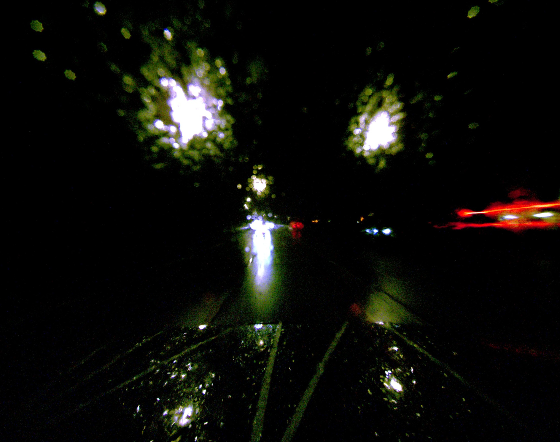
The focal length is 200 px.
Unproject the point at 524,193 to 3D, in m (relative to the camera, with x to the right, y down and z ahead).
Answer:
(13.60, -1.67, 11.01)

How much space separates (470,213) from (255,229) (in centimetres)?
3442

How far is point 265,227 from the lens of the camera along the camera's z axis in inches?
1549

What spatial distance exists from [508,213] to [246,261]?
24.9 m

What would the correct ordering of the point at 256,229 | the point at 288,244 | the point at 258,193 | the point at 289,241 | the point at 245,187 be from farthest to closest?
the point at 256,229 → the point at 245,187 → the point at 258,193 → the point at 289,241 → the point at 288,244

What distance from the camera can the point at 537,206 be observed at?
16.0m

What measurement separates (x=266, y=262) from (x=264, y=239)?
1172 centimetres

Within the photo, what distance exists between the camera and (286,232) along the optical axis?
101ft

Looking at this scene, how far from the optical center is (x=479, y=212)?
21186mm

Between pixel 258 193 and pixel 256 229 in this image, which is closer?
pixel 258 193

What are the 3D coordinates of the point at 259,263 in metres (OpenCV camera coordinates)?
(-0.92, 1.69, 8.25)

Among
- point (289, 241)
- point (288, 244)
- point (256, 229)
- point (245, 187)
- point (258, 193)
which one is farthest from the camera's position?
point (256, 229)

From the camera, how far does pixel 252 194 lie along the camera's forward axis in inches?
1235

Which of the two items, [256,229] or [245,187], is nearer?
[245,187]

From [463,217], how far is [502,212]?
14.8ft

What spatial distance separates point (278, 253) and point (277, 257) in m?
0.93

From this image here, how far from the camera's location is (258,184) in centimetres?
3634

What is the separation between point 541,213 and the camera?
15.9m

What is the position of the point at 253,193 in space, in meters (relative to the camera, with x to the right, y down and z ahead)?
(-4.26, -4.61, 30.34)

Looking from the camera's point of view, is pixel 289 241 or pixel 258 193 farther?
pixel 258 193

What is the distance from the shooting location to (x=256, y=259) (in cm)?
905

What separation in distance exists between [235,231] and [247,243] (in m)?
16.1

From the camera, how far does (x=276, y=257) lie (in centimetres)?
956
